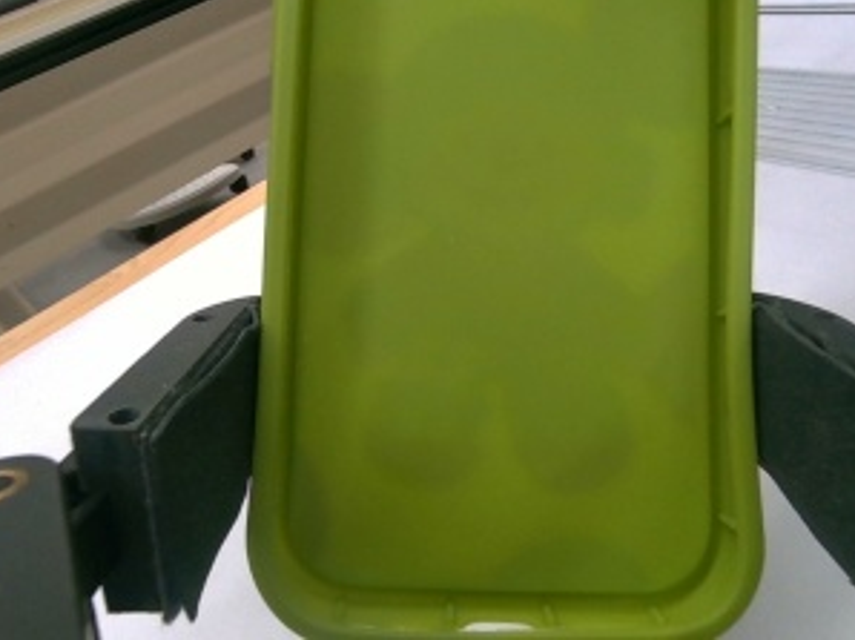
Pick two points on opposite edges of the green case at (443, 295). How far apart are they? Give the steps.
Real size ~ 7.1 cm
Edges: (265, 295), (750, 295)
Apparent size = 750 - 265 = 485 px
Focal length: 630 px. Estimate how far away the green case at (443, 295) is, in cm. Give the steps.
Distance from the camera = focal length * real size / apparent size = 630 * 7.1 / 485 = 9.2 cm
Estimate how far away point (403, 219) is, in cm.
9.9
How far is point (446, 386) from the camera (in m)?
0.095
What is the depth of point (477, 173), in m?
0.101
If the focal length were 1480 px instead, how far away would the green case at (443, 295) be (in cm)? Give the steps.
Distance from the camera = focal length * real size / apparent size = 1480 * 7.1 / 485 = 21.7 cm
